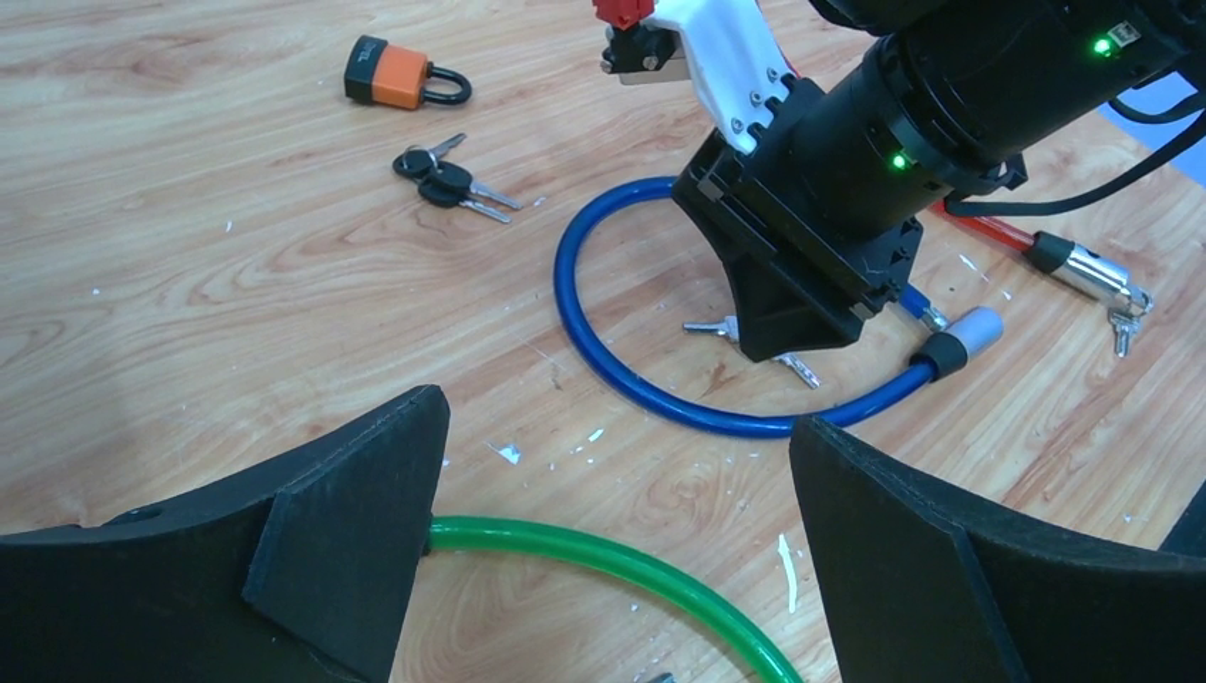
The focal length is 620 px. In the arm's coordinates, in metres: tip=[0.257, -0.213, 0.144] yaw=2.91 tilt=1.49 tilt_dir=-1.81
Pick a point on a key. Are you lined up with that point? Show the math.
Key: pixel (450, 174)
Going straight down, the gripper lands at: (560, 573)
Offset right in the image ≈ -0.079 m
Offset up in the image ≈ 0.209 m
Image right, in the arm's axes = (cos(yaw), sin(yaw)) = (cos(2.91), sin(2.91)) = (-0.973, 0.230)
Image up, in the arm's axes = (-sin(yaw), cos(yaw)) = (-0.230, -0.973)
Move = offset right × image right + offset up × image up = -0.079 × (-0.973, 0.230) + 0.209 × (-0.230, -0.973) = (0.029, -0.222) m
Goal = tip + move = (0.257, -0.213) + (0.029, -0.222) = (0.286, -0.435) m
Length of the move = √(0.029² + (-0.222)²) = 0.224 m
Lined up (within 0.02 m)? 0.224 ≥ 0.02, so no
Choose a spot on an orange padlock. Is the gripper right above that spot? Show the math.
Orange padlock: pixel (387, 74)
Going straight down, the gripper lands at: (560, 573)
Offset right in the image ≈ -0.128 m
Offset up in the image ≈ 0.277 m
Image right, in the arm's axes = (cos(yaw), sin(yaw)) = (cos(2.91), sin(2.91)) = (-0.973, 0.230)
Image up, in the arm's axes = (-sin(yaw), cos(yaw)) = (-0.230, -0.973)
Move = offset right × image right + offset up × image up = -0.128 × (-0.973, 0.230) + 0.277 × (-0.230, -0.973) = (0.061, -0.299) m
Goal = tip + move = (0.257, -0.213) + (0.061, -0.299) = (0.318, -0.512) m
Length of the move = √(0.061² + (-0.299)²) = 0.305 m
Lined up (within 0.02 m)? 0.305 ≥ 0.02, so no
